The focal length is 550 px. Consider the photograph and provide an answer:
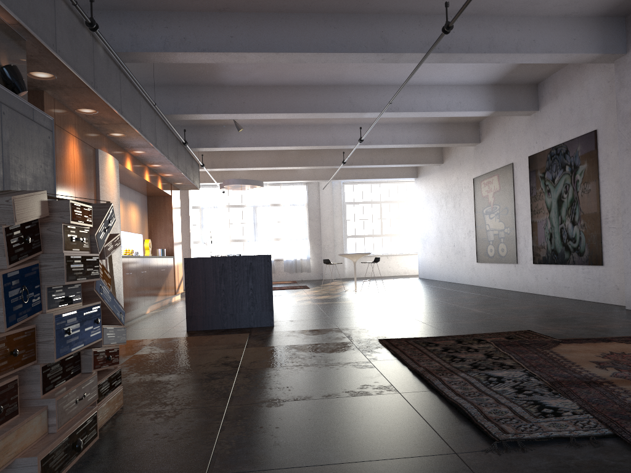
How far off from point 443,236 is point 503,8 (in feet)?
31.8

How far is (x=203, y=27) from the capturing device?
22.0 feet

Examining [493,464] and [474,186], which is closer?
[493,464]

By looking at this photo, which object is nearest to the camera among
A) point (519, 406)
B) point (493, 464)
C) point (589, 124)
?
point (493, 464)

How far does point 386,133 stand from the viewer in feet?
42.2

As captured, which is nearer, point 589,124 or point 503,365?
point 503,365

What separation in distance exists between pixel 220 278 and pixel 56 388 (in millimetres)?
4585

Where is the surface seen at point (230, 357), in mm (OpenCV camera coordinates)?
(-1014, 1020, 5098)

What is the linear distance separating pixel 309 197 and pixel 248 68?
1242 cm

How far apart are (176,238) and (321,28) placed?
24.5 ft

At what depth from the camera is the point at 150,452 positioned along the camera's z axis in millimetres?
2624

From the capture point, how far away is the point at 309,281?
66.0 feet

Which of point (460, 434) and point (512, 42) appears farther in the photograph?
point (512, 42)

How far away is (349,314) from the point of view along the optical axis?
27.4 feet

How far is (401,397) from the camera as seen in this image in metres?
3.44

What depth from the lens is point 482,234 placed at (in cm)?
1320

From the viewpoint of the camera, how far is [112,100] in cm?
627

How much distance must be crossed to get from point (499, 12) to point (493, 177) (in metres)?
5.76

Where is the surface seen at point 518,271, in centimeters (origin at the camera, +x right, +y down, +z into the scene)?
(375, 49, 1137)

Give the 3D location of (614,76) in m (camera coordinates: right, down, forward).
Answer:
(4.04, -2.52, 7.99)

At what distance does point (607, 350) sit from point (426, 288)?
895cm

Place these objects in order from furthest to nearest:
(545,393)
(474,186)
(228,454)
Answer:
(474,186) → (545,393) → (228,454)

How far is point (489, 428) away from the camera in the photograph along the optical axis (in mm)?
2672
